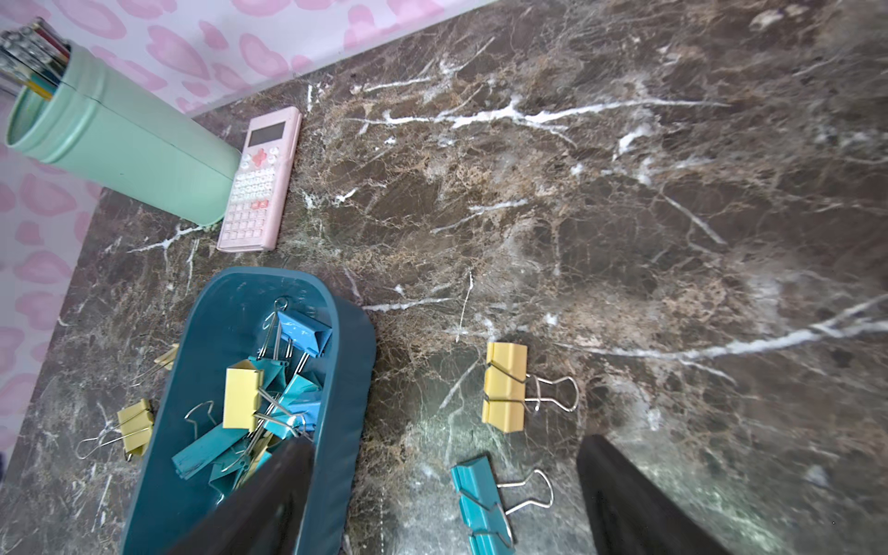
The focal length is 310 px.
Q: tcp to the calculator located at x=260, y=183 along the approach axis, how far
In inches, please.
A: 11.6
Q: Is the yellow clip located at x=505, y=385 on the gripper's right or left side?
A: right
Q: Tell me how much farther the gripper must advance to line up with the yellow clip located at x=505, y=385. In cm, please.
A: 8.6
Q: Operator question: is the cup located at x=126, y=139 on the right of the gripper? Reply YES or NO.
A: NO
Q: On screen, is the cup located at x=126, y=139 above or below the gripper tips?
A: above
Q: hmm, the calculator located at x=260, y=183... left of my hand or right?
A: left
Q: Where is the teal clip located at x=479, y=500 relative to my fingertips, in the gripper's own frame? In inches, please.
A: right: 0.9, down: 4.2, forward: 2.0
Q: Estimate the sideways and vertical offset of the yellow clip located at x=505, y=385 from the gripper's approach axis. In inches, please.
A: right: 1.6, down: 2.2
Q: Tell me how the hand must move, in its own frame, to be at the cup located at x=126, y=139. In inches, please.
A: left: 11.8, up: 2.6, forward: 9.9
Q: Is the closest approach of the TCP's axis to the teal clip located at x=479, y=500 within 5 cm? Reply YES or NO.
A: NO
